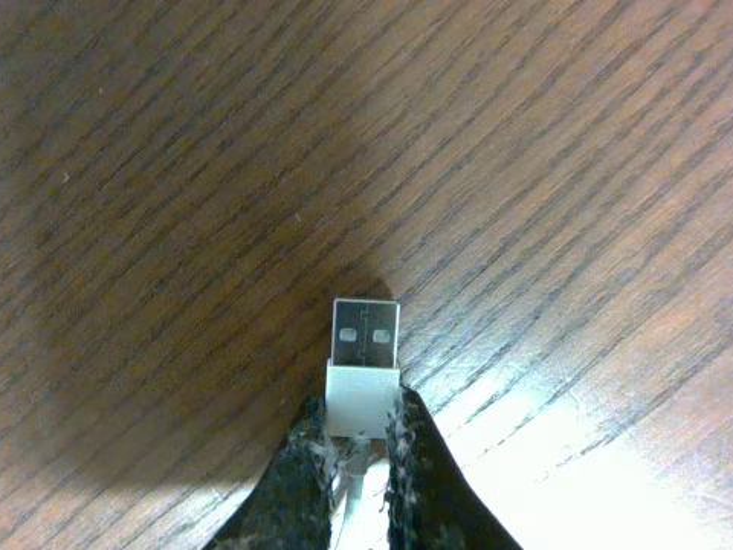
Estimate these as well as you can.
**Question:** Let me check the distance from the surface at column 677, row 468 to the surface at column 403, row 130.
**Answer:** approx. 94 mm

**Question:** What distance is the surface at column 671, row 494 from the camera at?
**Answer:** approx. 111 mm

**Question:** closest to cam between the surface at column 335, row 173 and the surface at column 677, row 468?
**Answer:** the surface at column 335, row 173

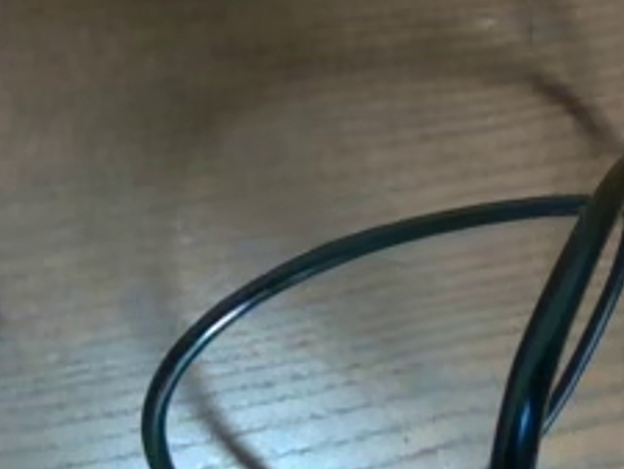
**Question:** Let me check the distance from the surface at column 131, row 92 to the surface at column 106, row 242.
**Answer:** approx. 33 mm

**Question:** What distance is the surface at column 592, row 6 from the camera at?
**Answer:** approx. 225 mm

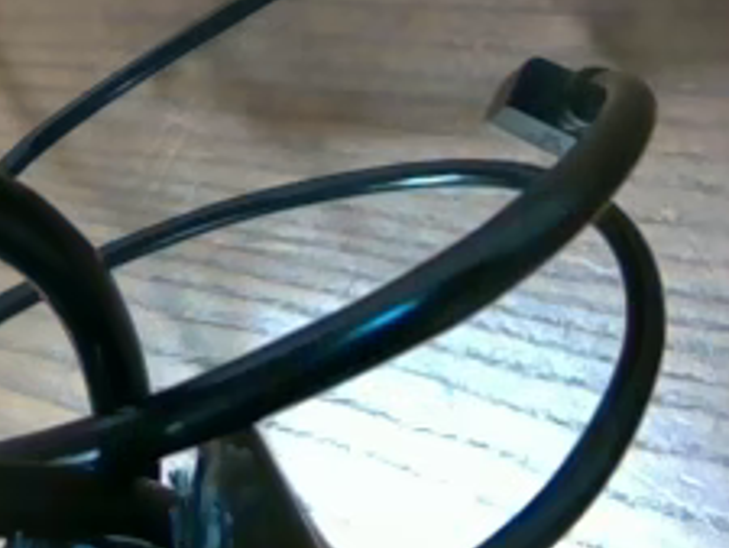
**Question:** Let me check the distance from the surface at column 257, row 27 to the surface at column 127, row 196.
**Answer:** approx. 45 mm

**Question:** What distance is the surface at column 264, row 209 from the camera at?
**Answer:** approx. 202 mm

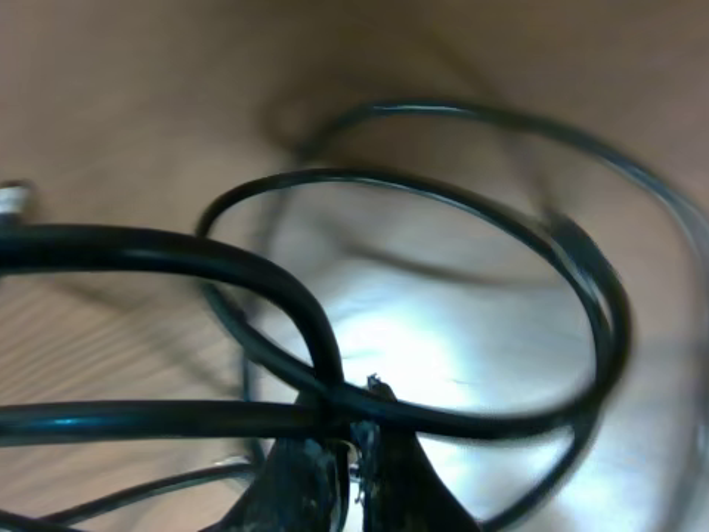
**Question:** Let me check the distance from the surface at column 523, row 49 to the surface at column 86, row 209.
**Answer:** approx. 153 mm

**Question:** What distance is the surface at column 86, row 209 from the camera at?
**Answer:** approx. 166 mm

